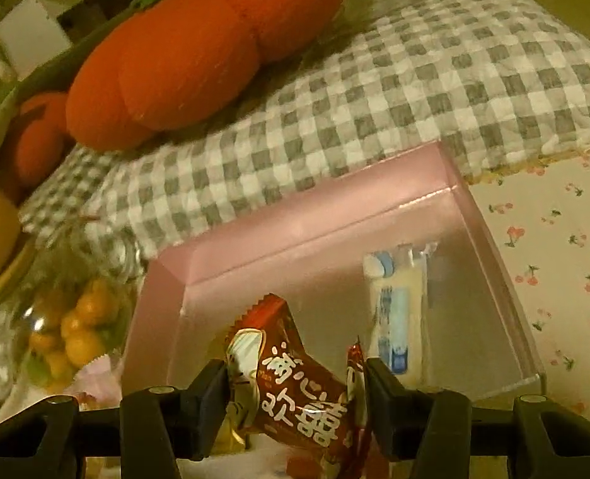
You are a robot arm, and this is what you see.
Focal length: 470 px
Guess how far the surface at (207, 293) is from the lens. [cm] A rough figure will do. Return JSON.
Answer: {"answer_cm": 39}
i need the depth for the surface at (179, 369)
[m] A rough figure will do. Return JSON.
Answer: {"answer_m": 0.34}
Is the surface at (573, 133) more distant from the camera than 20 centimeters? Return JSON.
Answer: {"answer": true}
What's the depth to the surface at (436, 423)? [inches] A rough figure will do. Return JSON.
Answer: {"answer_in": 3}
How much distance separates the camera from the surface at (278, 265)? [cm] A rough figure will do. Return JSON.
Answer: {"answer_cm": 37}
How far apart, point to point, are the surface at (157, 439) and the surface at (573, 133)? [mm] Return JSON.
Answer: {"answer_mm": 357}
